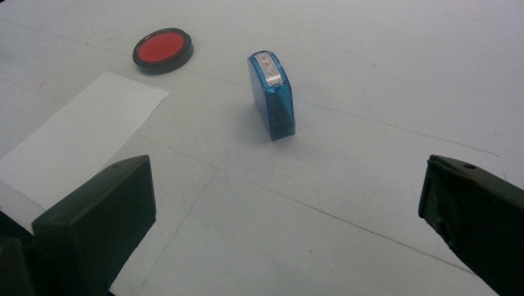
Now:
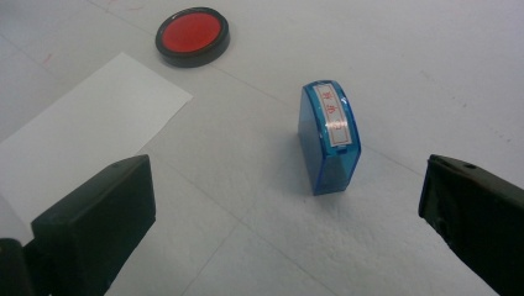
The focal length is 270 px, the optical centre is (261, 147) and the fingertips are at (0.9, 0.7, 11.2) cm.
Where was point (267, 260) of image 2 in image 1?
[242, 190]
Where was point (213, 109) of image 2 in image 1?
[186, 98]
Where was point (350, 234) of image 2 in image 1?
[302, 161]
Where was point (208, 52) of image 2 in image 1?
[177, 58]
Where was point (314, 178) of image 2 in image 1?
[267, 123]
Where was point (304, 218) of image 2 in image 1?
[267, 157]
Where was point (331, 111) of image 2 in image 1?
[267, 66]
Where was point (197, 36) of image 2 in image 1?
[166, 48]
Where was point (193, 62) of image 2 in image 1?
[166, 68]
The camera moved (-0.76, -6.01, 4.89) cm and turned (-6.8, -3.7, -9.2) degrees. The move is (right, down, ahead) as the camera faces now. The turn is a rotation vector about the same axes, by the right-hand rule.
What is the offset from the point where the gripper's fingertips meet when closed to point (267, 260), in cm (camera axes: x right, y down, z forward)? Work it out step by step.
Match in image 1: (242, 190)
Lens distortion: small
With the camera's turn undone = (242, 190) rotated by (6.8, 3.7, 9.2) degrees = (256, 156)
Parallax in y = 156 - 260 = -104 px
Pixels from centre = 156 - 147 = 9 px
Depth = (focal length * move down - pixels from centre * move ahead) / parallax = (270 * (-6.01) - 9 * 4.89) / (-104) = (-1622.7 - 44.01) / (-104) = -1666.71 / (-104) = 16.0 cm
Right of the camera = (x - centre x) * depth / focal length = (267 - 261) * 16.0 / 270 = 0.4 cm
Down from the camera = (y - centre y) * depth / focal length = (260 - 147) * 16.0 / 270 = 6.7 cm
Offset = (right, down, depth) - fingertips = (0.4, 6.7, 16.0) - (0.9, 0.7, 11.2) = (-0.5, 6.0, 4.8) cm
Is that point where the fingertips would close? no
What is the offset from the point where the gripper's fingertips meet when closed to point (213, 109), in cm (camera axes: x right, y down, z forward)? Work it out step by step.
Match in image 1: (186, 98)
Lens distortion: small
With the camera's turn undone = (186, 98) rotated by (6.8, 3.7, 9.2) degrees = (214, 55)
Parallax in y = 55 - 109 = -54 px
Pixels from centre = 55 - 147 = -92 px
Depth = (focal length * move down - pixels from centre * move ahead) / parallax = (270 * (-6.01) - (-92) * 4.89) / (-54) = (-1622.7 - (-449.88)) / (-54) = -1172.82 / (-54) = 21.7 cm
Right of the camera = (x - centre x) * depth / focal length = (213 - 261) * 21.7 / 270 = -3.9 cm
Down from the camera = (y - centre y) * depth / focal length = (109 - 147) * 21.7 / 270 = -3.1 cm
Offset = (right, down, depth) - fingertips = (-3.9, -3.1, 21.7) - (0.9, 0.7, 11.2) = (-4.8, -3.8, 10.5) cm
Is that point where the fingertips would close? no
